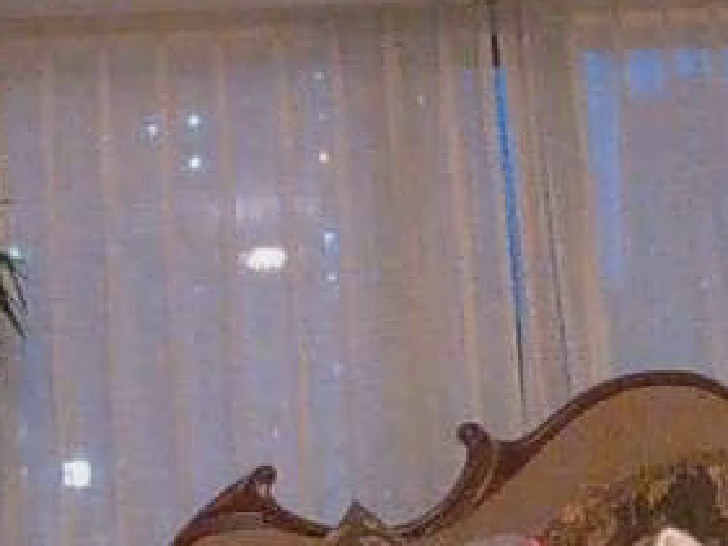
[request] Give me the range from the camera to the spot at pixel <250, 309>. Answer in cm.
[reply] 339 cm
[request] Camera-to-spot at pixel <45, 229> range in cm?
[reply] 335 cm
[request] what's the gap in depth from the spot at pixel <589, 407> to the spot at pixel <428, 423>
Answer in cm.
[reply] 62 cm
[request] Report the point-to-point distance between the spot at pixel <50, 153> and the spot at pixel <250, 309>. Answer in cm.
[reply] 84 cm
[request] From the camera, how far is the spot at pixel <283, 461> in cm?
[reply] 334 cm
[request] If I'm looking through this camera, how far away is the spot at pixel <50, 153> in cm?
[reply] 339 cm
